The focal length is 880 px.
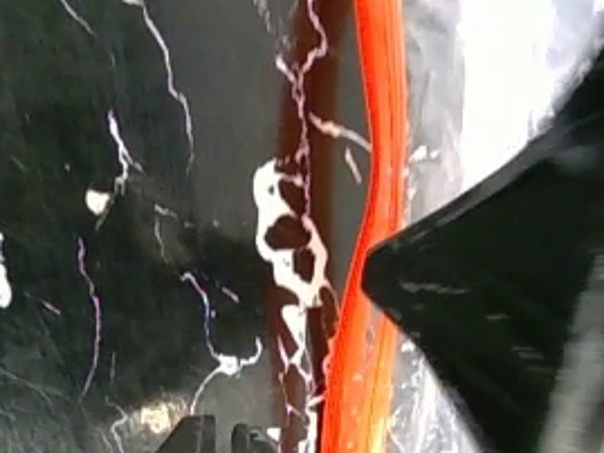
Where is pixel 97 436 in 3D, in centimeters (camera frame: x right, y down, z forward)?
(-5.1, 5.2, 21.0)

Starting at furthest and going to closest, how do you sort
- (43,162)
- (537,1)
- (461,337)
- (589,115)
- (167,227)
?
(537,1)
(167,227)
(43,162)
(461,337)
(589,115)

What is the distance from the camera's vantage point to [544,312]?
162 mm

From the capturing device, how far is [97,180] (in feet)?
0.717

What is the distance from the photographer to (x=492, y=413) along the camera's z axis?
0.576 feet

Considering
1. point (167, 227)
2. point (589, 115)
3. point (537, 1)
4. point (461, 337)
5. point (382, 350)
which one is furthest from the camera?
point (537, 1)

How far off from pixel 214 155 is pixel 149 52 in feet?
0.106

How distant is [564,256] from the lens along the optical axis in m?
0.158

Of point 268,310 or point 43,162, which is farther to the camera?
point 268,310

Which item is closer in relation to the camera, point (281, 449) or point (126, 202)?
point (126, 202)

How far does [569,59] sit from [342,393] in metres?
0.182

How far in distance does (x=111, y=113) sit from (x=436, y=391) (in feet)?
0.465

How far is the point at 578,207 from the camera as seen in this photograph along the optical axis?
0.504 ft

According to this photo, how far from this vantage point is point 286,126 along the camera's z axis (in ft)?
0.860

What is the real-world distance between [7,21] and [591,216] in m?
0.139

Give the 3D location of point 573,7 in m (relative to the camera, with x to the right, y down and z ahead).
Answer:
(0.107, -0.086, 0.369)

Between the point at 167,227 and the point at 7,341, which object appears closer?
the point at 7,341

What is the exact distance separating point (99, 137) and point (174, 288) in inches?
1.69

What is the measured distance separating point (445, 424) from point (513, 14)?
0.155m

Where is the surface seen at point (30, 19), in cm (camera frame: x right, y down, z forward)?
(-6.5, -5.0, 21.2)

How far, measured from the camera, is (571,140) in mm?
150

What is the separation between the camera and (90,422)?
20.9 centimetres

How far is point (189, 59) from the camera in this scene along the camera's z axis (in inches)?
9.52
